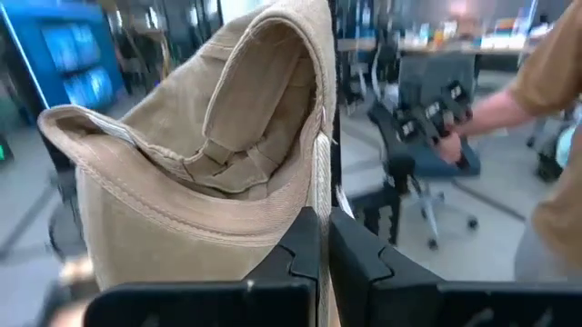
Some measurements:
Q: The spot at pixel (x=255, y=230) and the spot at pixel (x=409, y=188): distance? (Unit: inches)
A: 35 inches
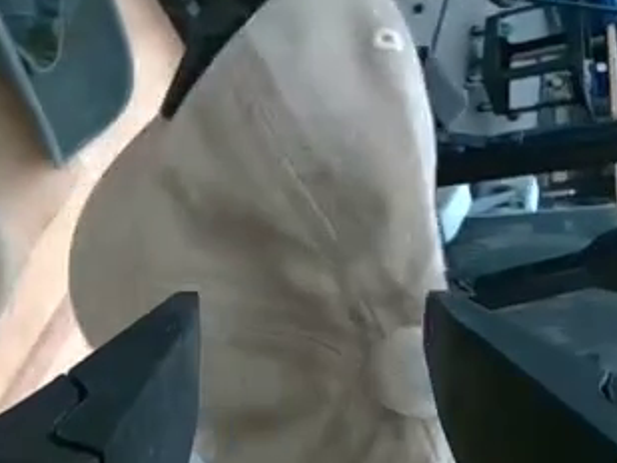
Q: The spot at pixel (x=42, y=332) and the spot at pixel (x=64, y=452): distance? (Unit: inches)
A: 19 inches
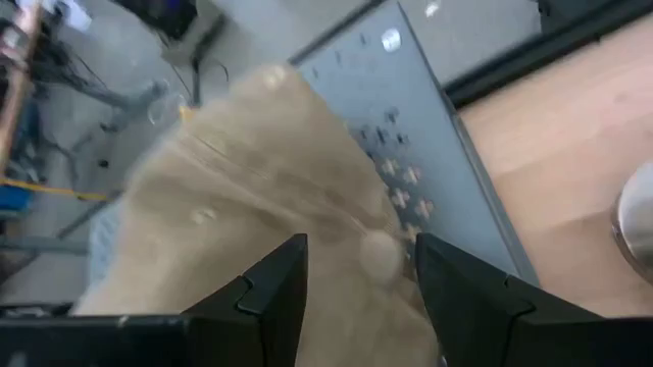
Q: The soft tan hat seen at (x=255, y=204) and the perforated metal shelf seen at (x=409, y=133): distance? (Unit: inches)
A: 3 inches
